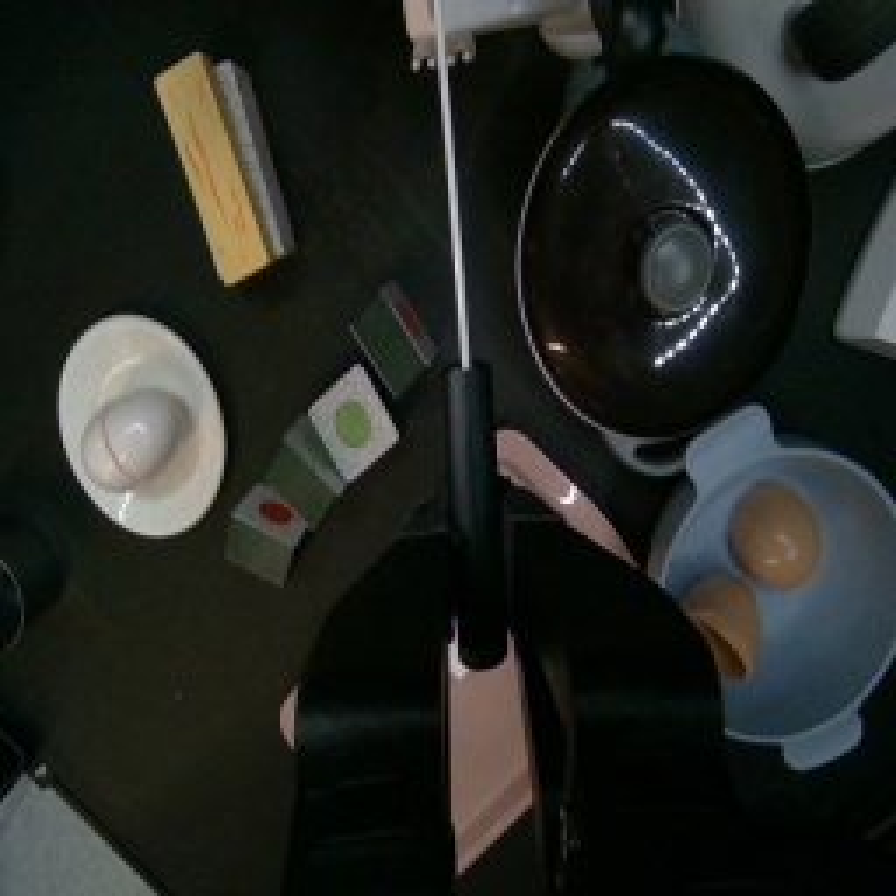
Flicking between left and right images of a stereo camera here, which would appear to jump less: the cleaver at (467,421) or the yellow block at (218,159)?
Answer:
the yellow block
Starting from the middle of the photo, should the arm slide right or left to avoid the black pan at (666,229)?
Answer:
left
With x increasing rightward in the image, would sorting the list [the yellow block at (218,159), the cleaver at (467,421)] by ascending x leave it unchanged?
Answer:
yes
With pixel columns counted from the left edge, is the yellow block at (218,159)'s column minus the centre column negative or positive?
Answer:
negative
If someone looks at a mirrored copy of this photo, which side, left or right, should they search for the white plate at (71,369)?
Answer:
right
